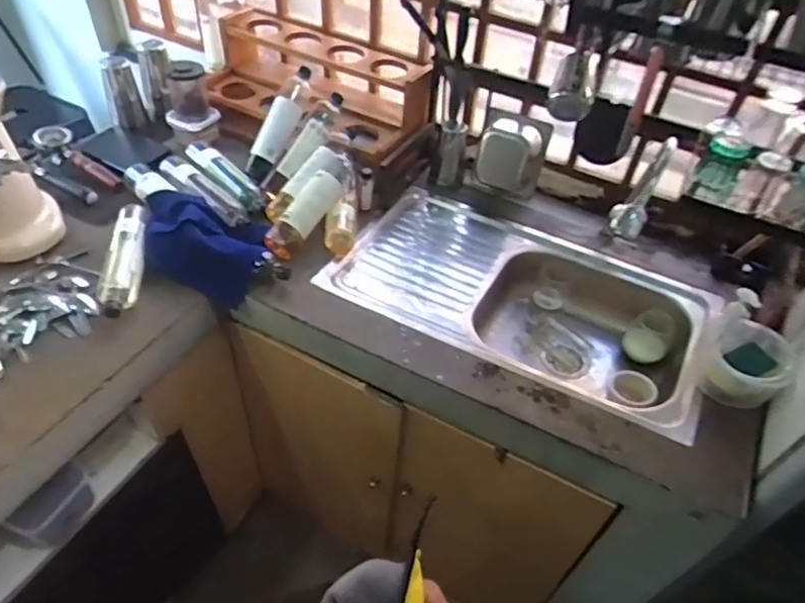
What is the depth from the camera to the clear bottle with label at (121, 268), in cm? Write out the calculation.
Edges: (139, 204), (111, 317)
Physical span parallel to the image plane ≈ 22.2 cm
Span in pixels = √((139 − 111)² + (317 − 204)²) = 116 px
Focal length ≈ 570 px
Depth = focal length × physical span ÷ span in pixels = 570 × 22.2 ÷ 116 = 109.1 cm
